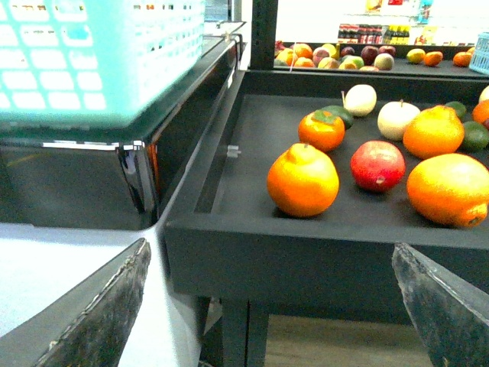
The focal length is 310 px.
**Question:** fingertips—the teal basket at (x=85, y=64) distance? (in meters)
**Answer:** 0.166 m

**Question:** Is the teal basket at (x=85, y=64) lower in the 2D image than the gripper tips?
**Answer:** no

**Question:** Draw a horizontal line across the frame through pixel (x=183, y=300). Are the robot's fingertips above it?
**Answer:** yes

